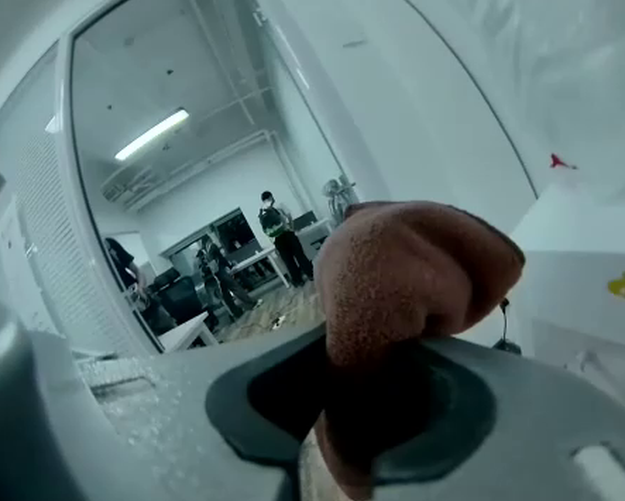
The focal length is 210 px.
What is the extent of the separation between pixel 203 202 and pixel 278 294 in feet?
8.109

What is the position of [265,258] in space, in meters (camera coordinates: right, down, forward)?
(-0.911, 0.173, 4.251)

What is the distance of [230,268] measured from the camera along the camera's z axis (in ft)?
13.014

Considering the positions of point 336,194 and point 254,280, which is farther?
point 254,280

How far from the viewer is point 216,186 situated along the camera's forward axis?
4.246 meters

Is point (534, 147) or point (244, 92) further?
point (244, 92)

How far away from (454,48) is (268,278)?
4.349 m

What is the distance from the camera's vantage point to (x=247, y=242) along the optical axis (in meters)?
4.440

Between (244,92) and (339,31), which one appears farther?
(244,92)

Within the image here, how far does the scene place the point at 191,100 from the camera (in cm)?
276.4

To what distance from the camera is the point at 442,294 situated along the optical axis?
83mm

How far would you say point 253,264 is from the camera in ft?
14.019

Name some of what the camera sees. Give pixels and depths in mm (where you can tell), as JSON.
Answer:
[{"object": "brown cloth", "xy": [409, 270], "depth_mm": 82}, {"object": "bottle", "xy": [593, 7]}]

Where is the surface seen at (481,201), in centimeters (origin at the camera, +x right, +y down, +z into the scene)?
(47.5, -12.8, 47.3)

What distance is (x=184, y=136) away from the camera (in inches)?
133.88

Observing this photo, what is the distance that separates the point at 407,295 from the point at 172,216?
5.387 m

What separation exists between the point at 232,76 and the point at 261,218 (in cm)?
226.4

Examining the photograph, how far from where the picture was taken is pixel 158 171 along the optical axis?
12.983 feet
